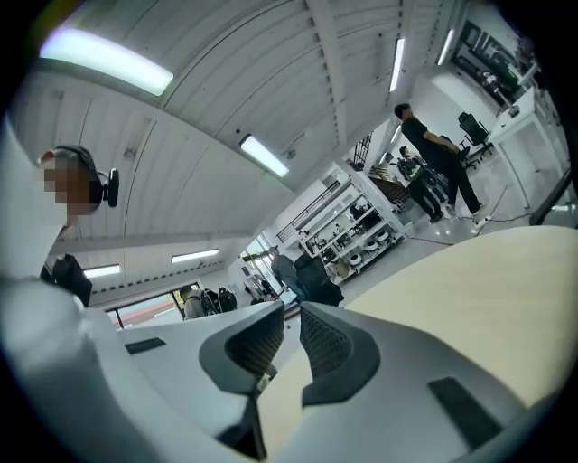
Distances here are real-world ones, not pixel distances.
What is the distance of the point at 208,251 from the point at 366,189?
13.444 feet

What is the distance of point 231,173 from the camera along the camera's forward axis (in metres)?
2.045

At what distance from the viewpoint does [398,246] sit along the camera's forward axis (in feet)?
8.282

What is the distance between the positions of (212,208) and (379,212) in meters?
3.743

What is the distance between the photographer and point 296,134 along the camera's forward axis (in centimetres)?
216.7

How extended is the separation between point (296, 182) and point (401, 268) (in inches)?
125.99

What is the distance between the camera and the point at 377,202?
2988 millimetres

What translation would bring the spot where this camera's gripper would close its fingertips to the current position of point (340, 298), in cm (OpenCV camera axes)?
(61.7, 74.4, 147.6)

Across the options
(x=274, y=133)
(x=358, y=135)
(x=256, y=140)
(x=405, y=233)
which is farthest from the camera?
(x=358, y=135)

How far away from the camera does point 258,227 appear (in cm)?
422.7

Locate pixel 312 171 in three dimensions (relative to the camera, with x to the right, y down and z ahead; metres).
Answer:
(0.563, -1.798, 3.560)

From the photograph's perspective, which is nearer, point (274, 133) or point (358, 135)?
point (274, 133)

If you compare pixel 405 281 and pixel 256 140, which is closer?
pixel 405 281

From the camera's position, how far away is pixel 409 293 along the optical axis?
383 millimetres

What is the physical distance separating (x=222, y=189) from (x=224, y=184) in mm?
102

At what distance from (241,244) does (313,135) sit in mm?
3743

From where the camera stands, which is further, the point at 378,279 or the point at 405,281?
the point at 378,279

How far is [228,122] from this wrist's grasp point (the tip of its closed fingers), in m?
2.061

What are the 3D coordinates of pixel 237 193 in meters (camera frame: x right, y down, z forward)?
(-1.094, -0.855, 2.541)

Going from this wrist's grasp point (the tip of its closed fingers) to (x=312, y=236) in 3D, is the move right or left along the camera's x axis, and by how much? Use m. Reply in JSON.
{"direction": "right", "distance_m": 0.473}

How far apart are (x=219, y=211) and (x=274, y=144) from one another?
5.548ft

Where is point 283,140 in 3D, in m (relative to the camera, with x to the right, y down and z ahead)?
(-0.171, -1.697, 2.131)

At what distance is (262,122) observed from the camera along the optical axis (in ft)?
5.244

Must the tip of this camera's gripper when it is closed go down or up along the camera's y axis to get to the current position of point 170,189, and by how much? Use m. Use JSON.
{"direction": "up", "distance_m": 0.707}

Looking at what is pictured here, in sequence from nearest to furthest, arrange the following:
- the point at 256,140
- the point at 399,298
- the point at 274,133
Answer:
the point at 399,298 → the point at 256,140 → the point at 274,133

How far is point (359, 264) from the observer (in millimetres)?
2834

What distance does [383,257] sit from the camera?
2696 mm
